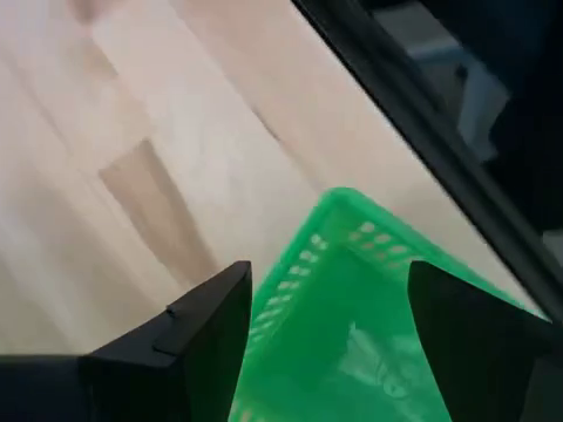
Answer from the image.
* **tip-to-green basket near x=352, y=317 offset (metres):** right 0.015; down 0.057; forward 0.063
